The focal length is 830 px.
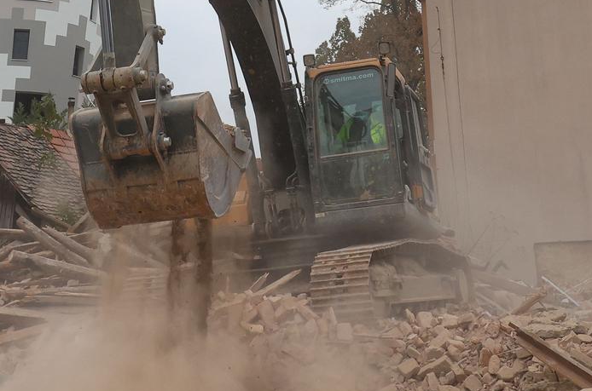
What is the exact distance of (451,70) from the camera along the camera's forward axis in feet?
60.4

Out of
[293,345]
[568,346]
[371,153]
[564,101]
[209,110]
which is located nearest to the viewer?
[209,110]

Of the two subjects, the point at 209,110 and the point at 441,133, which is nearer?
the point at 209,110

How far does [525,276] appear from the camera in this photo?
1722 centimetres

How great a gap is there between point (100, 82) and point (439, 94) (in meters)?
14.5

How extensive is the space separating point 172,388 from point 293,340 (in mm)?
1757

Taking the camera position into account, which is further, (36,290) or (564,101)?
(564,101)

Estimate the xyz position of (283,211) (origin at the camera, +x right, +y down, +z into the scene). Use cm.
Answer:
(-16, 19, 1053)

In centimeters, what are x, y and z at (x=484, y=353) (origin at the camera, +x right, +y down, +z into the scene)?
(148, 124, 685)

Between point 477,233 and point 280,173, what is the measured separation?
816 centimetres

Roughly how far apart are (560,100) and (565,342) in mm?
11349

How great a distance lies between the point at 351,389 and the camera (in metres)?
7.11

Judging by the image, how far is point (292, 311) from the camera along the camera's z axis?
8872 mm

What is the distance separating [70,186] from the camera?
1699 centimetres

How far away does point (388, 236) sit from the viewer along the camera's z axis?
10408mm

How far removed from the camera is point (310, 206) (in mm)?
10420

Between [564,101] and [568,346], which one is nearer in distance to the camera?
[568,346]

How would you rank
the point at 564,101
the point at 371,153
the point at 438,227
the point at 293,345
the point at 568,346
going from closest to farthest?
the point at 568,346 → the point at 293,345 → the point at 371,153 → the point at 438,227 → the point at 564,101

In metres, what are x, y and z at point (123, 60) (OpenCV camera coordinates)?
(-1.16, -0.90, 5.48)

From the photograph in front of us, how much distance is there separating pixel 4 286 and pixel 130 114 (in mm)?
7834

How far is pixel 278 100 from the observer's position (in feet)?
31.4

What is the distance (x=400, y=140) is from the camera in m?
10.4

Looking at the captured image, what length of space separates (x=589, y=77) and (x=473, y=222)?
3.71 meters
